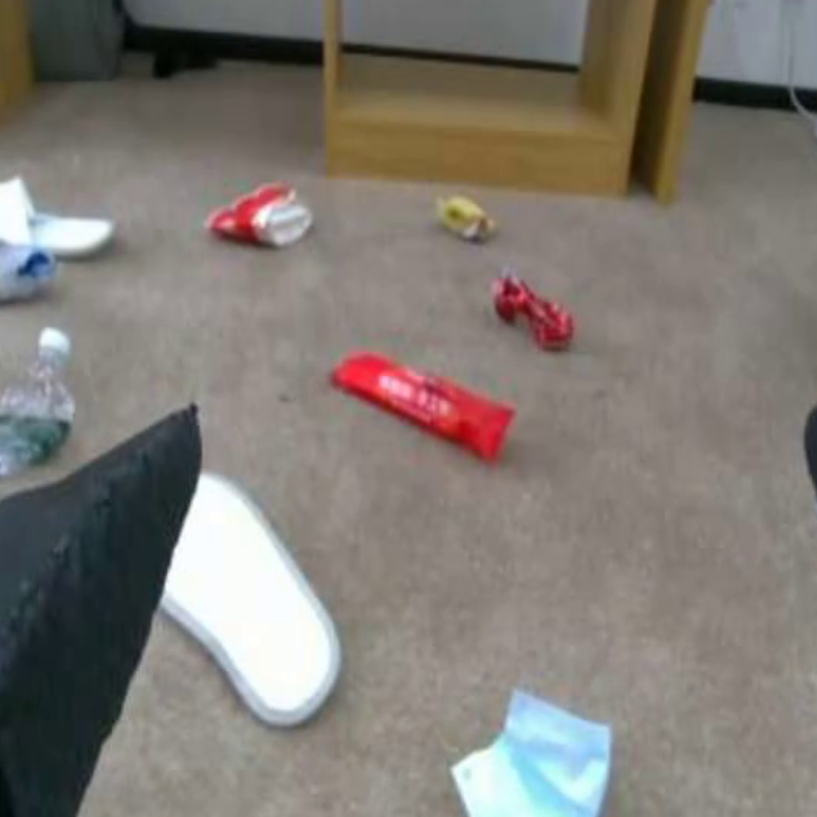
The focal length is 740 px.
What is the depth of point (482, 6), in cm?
187.1
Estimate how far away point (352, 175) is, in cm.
139.3
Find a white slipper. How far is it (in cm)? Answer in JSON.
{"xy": [252, 608], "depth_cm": 62.1}
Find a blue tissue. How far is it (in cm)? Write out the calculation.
Pixel: (536, 791)
Edge pixels: (467, 814), (609, 761)
Size in the image = √((609 - 467)² + (814 - 761)²) = 152 px
Physical size ≈ 10.6 cm
Distance from the camera = focal length · physical size / size in the image = 740 · 10.6 / 152 = 51.6 cm
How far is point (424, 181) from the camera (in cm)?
140.7
